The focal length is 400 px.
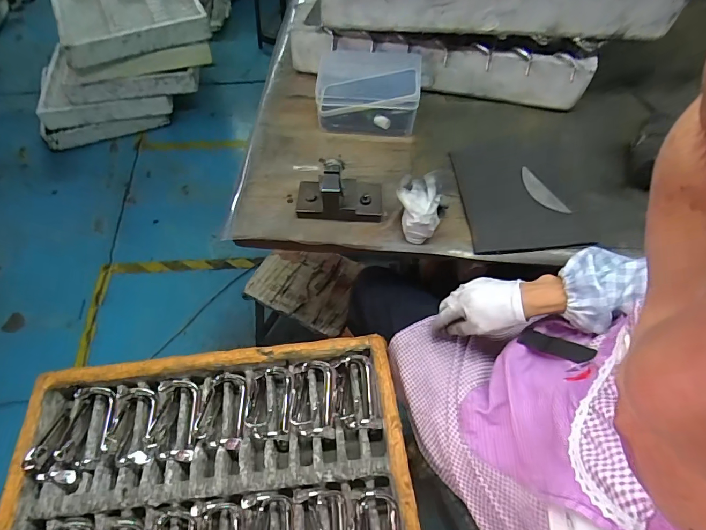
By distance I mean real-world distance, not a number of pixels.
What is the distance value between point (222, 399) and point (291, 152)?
44.7 centimetres

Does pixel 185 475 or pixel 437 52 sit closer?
pixel 185 475

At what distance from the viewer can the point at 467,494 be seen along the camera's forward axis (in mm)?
494

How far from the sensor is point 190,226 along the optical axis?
5.604ft

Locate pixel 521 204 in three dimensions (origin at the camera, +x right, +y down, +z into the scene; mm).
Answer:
(269, -95, 666)

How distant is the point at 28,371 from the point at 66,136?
1136 mm

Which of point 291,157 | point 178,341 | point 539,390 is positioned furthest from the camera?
point 178,341

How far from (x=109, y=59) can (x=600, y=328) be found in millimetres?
1967

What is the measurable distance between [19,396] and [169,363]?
111.7 centimetres

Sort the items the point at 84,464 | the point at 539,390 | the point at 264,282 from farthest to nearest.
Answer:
the point at 264,282 > the point at 84,464 > the point at 539,390

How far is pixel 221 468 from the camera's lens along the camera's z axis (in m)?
0.53

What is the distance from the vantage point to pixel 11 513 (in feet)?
1.62

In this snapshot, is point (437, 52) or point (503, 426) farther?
point (437, 52)

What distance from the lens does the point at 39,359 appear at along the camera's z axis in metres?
1.34

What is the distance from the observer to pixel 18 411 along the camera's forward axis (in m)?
1.25

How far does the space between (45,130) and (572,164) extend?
2.20m

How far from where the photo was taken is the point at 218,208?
5.902ft

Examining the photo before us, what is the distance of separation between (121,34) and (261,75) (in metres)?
1.00

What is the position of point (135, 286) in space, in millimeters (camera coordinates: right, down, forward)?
(-846, 84, 1505)

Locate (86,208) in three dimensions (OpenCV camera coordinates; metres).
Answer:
(-1.130, -0.237, 1.642)

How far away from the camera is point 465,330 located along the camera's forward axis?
21.91 inches

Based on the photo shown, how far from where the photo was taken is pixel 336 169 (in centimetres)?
60.1

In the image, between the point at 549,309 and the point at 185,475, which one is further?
the point at 185,475
